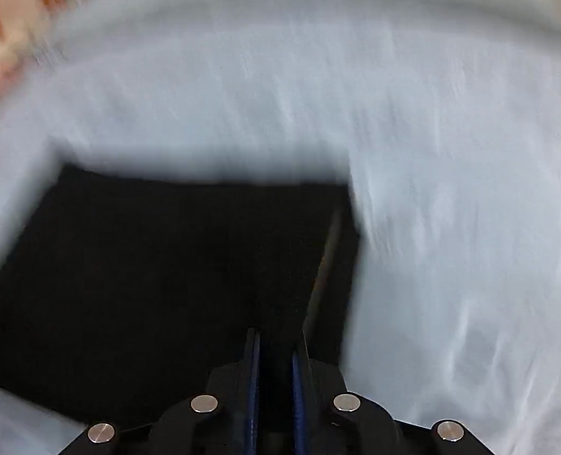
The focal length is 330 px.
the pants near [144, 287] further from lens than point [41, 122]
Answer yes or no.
No

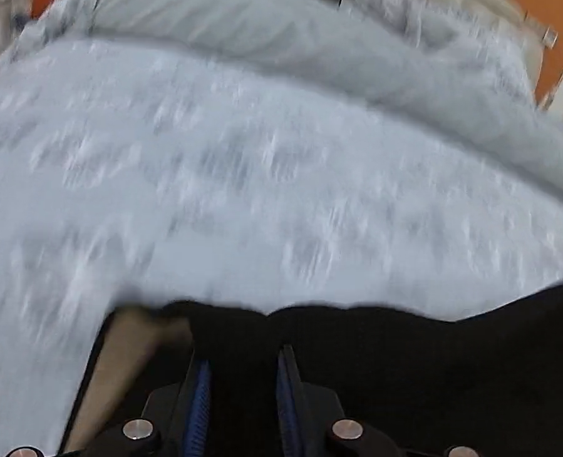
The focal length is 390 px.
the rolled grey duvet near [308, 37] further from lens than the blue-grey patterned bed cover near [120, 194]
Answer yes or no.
Yes

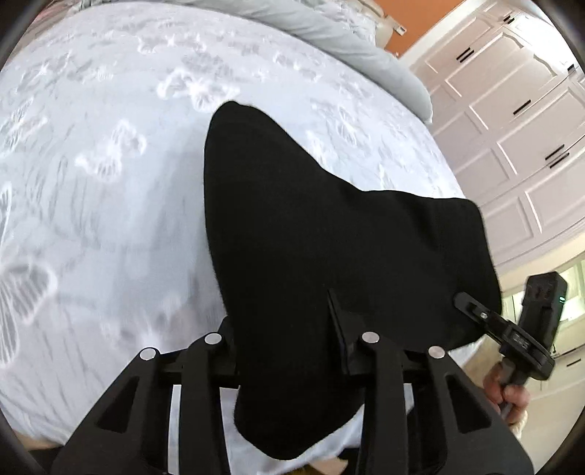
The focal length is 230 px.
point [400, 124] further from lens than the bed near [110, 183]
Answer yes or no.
Yes

